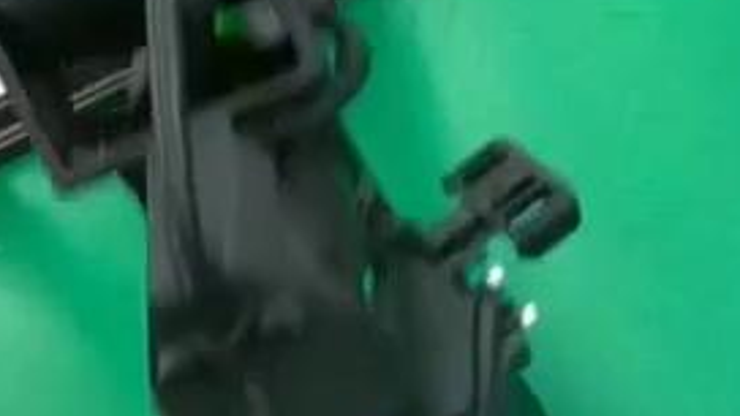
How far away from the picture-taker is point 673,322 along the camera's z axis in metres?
0.459

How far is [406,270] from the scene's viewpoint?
273 mm

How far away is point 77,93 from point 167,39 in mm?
34

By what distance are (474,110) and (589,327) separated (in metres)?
0.203

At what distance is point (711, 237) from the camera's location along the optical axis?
485 millimetres

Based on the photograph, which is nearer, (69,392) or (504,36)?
(69,392)

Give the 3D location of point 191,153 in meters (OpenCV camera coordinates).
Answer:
(-0.037, -0.011, 0.200)

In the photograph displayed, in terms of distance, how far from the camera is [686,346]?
1.468 feet

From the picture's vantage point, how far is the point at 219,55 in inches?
8.73

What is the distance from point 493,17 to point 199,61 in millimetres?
497

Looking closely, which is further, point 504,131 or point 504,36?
point 504,36

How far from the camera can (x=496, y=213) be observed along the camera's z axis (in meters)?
0.306

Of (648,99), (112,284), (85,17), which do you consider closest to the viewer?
(85,17)

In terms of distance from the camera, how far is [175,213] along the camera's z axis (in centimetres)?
18.7

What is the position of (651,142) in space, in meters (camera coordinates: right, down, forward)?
(0.176, -0.040, 0.546)

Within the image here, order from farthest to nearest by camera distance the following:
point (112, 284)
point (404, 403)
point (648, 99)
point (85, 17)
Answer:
1. point (112, 284)
2. point (648, 99)
3. point (404, 403)
4. point (85, 17)

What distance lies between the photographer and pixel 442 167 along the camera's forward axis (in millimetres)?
602

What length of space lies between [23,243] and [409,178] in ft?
1.037

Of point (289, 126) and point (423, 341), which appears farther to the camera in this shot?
point (423, 341)

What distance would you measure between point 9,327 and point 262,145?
516 mm

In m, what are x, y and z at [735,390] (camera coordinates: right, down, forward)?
(0.184, 0.091, 0.421)

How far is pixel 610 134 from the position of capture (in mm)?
563

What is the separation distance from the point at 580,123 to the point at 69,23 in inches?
16.30
